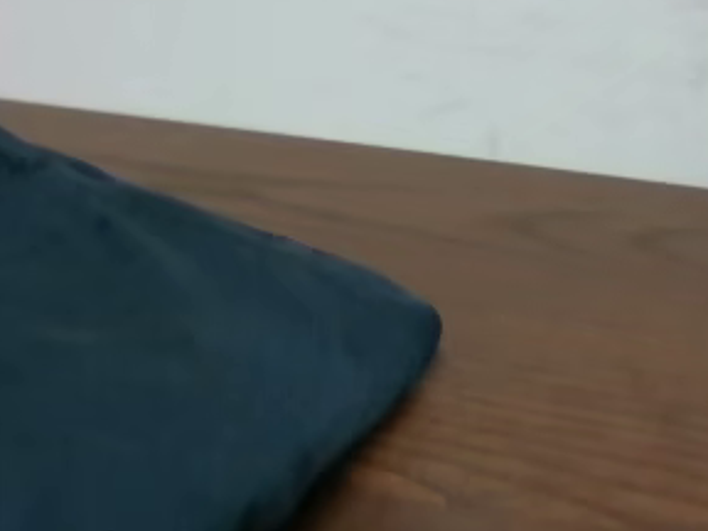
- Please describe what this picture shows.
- The picture shows a dark blue fabric item, possibly a cushion or folded cloth, lying on a brown wooden surface in front of a pale background.
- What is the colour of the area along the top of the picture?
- It is a pale, greyish white.
- Using depth, how far is the flat off-white wall located at (657, 13) from the spot at pixel (158, 379)?
- Close to 422 millimetres.
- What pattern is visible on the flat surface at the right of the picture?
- A wood grain pattern is visible on the surface.
- What depth does the camera see the flat off-white wall located at (657, 13) at?
- It's about 524 millimetres away.
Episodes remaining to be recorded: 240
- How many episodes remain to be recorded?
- There are 240 episodes remaining to be recorded.
- What's the depth to the spot at pixel (224, 102)?
- 656 millimetres.
